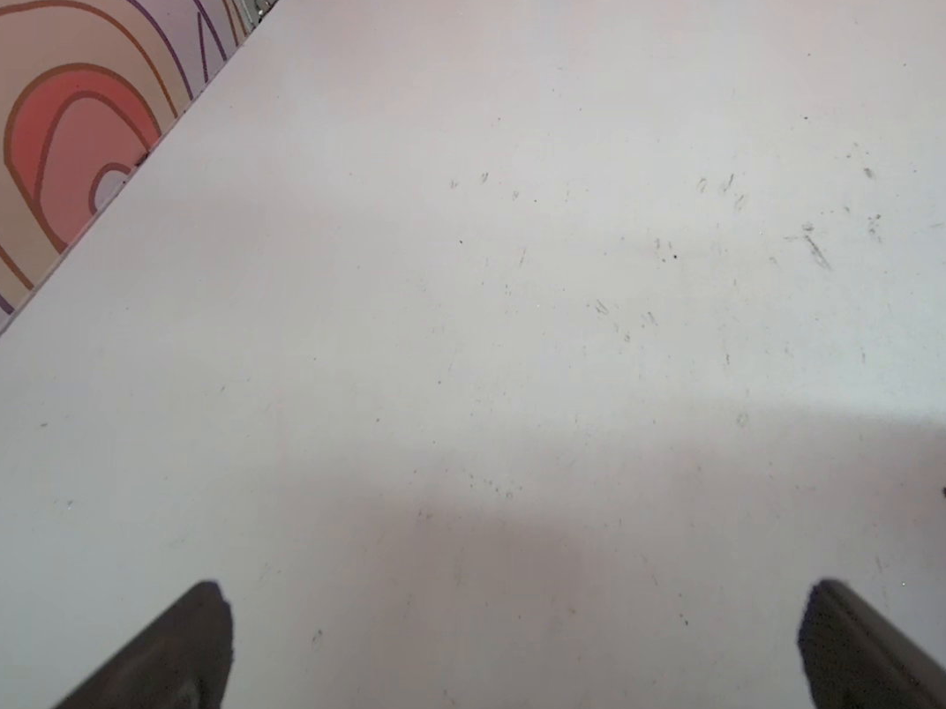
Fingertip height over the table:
2.7 inches
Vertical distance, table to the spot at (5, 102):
0.9 inches
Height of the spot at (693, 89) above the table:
0.0 inches
